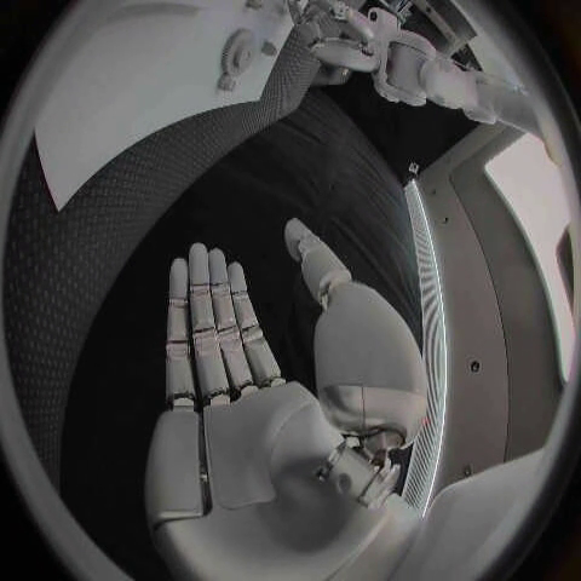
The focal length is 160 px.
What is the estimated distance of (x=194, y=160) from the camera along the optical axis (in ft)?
0.738

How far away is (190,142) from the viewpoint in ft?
0.613

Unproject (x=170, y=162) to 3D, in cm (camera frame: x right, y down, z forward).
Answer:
(-16.6, -14.7, 17.2)

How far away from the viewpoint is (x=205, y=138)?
0.701 feet

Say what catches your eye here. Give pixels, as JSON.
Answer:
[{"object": "board", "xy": [144, 86]}]

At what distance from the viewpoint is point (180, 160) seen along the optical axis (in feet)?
0.629

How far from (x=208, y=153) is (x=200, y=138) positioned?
54mm

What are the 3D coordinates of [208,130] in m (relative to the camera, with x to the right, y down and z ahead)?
(-0.131, -0.218, 0.208)

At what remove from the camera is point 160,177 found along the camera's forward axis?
0.557ft

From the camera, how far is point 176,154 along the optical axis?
17.3 cm

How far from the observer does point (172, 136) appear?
0.145m

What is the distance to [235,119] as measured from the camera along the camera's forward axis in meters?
0.256
